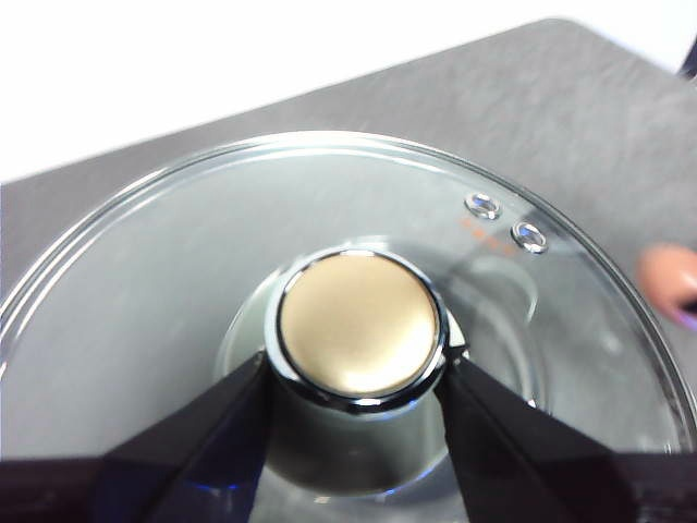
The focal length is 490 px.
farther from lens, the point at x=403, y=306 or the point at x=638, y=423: the point at x=638, y=423
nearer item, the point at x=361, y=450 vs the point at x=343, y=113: the point at x=361, y=450
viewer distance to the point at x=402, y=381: 0.10m
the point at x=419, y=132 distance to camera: 0.76m
